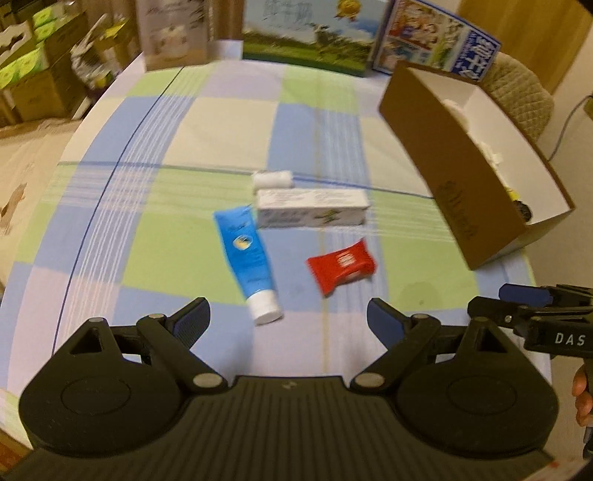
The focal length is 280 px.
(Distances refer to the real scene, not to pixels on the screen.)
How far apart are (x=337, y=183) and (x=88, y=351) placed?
336 mm

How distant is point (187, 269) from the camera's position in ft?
0.891

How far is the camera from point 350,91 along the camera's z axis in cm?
48.7

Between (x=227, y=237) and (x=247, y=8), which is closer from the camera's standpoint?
(x=227, y=237)

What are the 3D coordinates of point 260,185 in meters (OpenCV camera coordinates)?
(-0.034, -0.056, 0.318)

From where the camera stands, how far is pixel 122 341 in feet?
0.265

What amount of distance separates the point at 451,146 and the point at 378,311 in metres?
0.302

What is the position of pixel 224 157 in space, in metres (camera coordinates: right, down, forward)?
(-0.087, -0.104, 0.355)

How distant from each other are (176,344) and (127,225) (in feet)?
0.868

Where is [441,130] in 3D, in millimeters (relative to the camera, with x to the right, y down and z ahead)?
(211, -145, 324)

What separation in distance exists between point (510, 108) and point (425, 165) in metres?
0.576

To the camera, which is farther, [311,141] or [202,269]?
[311,141]

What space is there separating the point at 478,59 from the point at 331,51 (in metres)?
0.362

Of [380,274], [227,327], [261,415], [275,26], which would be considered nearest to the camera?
[261,415]

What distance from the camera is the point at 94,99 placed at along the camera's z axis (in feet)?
2.641

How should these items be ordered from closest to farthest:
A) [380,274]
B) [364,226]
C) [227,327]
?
[227,327], [380,274], [364,226]

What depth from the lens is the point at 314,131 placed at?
1.333 ft

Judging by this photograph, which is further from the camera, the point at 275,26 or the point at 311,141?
the point at 275,26

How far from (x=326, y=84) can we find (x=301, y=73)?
0.195 ft

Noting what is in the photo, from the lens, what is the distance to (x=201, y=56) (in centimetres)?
45.4

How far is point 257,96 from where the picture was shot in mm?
435

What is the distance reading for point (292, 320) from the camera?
26.0 cm

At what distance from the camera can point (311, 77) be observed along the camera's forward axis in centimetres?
49.3
